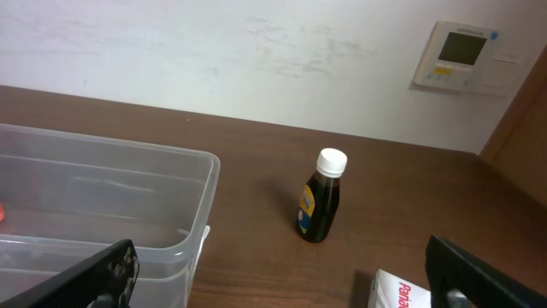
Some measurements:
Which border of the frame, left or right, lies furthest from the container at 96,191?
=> right
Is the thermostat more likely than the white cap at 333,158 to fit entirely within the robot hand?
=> no
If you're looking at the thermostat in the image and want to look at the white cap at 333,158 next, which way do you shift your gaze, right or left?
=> left
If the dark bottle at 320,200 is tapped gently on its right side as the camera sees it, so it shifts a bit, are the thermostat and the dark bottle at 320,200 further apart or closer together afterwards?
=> further apart
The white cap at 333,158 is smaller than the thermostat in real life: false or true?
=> true
